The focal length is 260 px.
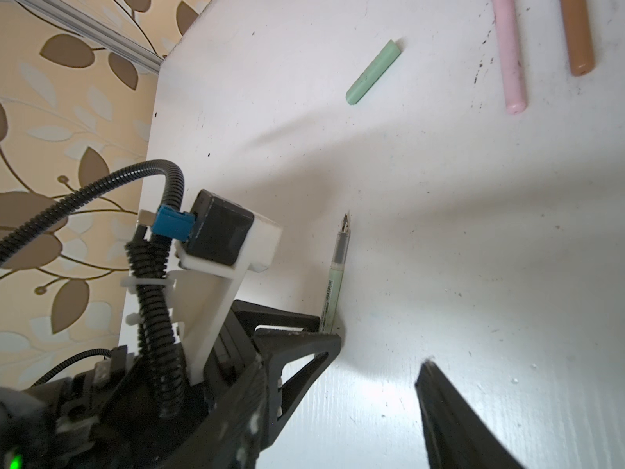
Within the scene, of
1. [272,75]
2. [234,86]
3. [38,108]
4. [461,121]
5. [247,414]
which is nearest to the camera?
[247,414]

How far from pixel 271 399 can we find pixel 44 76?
869 millimetres

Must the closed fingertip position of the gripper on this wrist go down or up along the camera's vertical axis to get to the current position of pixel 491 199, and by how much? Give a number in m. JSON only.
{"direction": "up", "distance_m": 0.069}

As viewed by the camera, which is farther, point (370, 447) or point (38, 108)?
point (38, 108)

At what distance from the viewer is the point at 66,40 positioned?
0.687 metres

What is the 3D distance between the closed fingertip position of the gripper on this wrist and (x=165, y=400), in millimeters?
95

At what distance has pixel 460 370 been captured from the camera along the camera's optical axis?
0.157 m

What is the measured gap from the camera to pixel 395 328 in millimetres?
190

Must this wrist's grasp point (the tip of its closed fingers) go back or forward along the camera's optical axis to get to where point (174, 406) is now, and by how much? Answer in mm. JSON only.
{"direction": "forward", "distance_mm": 45}

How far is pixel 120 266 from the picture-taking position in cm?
73.7

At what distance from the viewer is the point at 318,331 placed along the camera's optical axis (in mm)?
230

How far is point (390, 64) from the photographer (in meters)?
0.221

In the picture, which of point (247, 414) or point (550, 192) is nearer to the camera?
point (247, 414)

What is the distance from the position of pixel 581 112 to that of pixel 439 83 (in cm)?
9.2

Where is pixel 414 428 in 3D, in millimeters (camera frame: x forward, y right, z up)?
(173, 69, -122)

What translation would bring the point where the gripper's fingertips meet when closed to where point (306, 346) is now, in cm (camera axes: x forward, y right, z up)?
(9.0, -1.3, -2.4)

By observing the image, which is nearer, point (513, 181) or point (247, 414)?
point (247, 414)

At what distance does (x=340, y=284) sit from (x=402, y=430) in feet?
0.350

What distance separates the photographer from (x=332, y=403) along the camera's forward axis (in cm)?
22.2

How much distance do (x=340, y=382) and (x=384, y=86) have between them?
0.789ft

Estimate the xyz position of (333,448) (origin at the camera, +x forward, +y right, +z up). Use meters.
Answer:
(0.216, 0.018, -0.162)

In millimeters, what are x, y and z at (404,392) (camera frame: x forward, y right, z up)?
(180, 65, -103)

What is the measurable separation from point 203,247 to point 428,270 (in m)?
0.142

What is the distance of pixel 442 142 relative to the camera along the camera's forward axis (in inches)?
7.13

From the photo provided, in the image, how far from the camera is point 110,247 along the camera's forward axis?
2.377 ft

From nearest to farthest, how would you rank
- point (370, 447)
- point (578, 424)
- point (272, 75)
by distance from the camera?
point (578, 424)
point (370, 447)
point (272, 75)

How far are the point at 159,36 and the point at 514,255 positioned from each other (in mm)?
907
